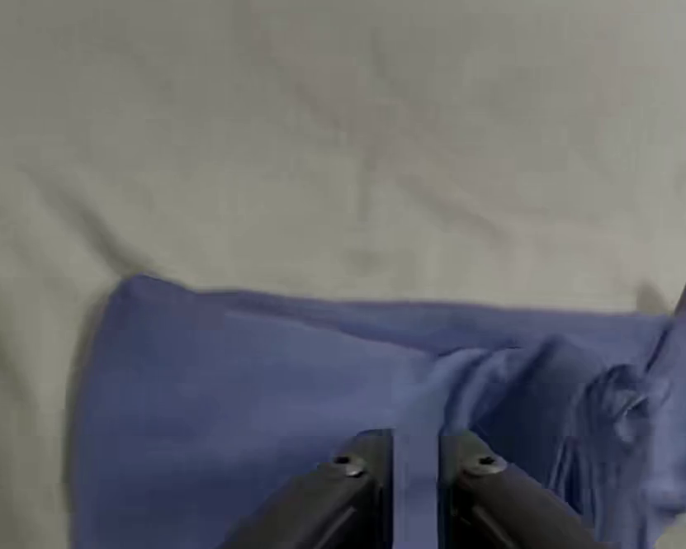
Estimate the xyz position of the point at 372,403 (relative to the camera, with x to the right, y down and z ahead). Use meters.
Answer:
(0.010, 0.047, 0.169)

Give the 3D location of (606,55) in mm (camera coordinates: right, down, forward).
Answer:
(241, -202, 356)

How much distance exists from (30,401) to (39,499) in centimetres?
3.0

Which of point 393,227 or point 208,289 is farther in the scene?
point 393,227

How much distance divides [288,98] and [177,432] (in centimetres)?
14.2

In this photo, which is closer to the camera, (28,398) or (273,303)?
(28,398)

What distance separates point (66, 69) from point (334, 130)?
0.119 metres

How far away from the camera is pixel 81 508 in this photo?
0.397ft

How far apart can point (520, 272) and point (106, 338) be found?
0.604 ft

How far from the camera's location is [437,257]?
203 mm

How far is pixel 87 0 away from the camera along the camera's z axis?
0.169 m

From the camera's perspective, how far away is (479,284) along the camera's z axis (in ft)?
0.683

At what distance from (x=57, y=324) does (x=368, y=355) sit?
109 millimetres

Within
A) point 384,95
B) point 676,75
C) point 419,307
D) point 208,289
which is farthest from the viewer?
point 676,75

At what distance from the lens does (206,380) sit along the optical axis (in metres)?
0.149

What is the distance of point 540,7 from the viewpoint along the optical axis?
330 millimetres

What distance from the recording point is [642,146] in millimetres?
326

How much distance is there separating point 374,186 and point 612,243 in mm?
170

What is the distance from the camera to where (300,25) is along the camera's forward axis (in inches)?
8.43

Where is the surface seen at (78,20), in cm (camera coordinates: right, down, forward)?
(-11.8, -10.4, 16.5)

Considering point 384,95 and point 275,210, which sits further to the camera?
point 384,95

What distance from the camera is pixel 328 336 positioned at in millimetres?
171

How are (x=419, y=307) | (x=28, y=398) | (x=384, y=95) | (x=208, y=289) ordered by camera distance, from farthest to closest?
(x=384, y=95)
(x=419, y=307)
(x=208, y=289)
(x=28, y=398)
